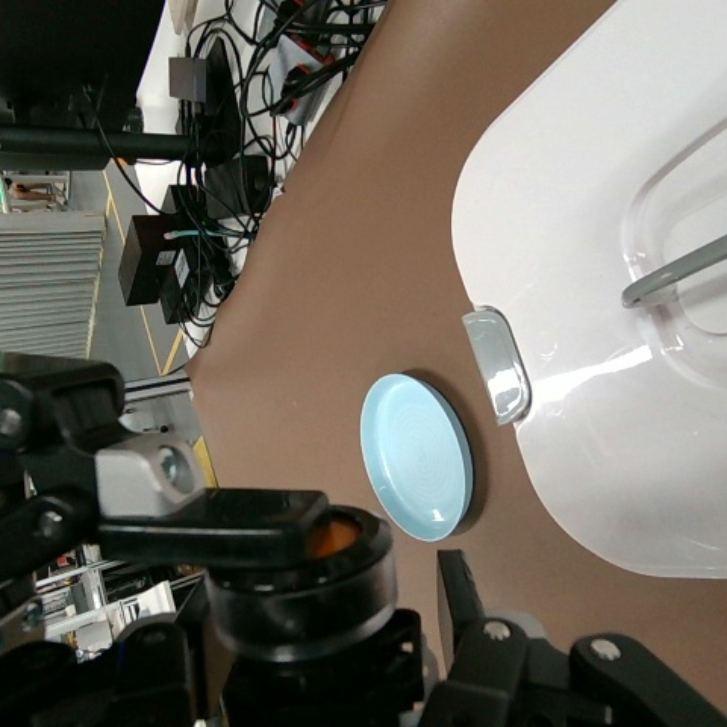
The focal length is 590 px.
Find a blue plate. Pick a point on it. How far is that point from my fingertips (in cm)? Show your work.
Where the fingertips would meet: at (337, 579), depth ≈ 16.4 cm
Blue plate: at (411, 432), depth ≈ 64.3 cm
Forward = object depth − fingertip depth = 64.3 − 16.4 = 47.9 cm
Right of the fingertips ≈ 4.9 cm
Down from the fingertips ≈ 1.3 cm
Total distance = √(forward² + right² + down²) = √(47.9² + 4.9² + 1.3²) = 48.2 cm
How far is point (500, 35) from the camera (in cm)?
47.1
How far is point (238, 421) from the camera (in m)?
1.118
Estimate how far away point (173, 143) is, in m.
1.006
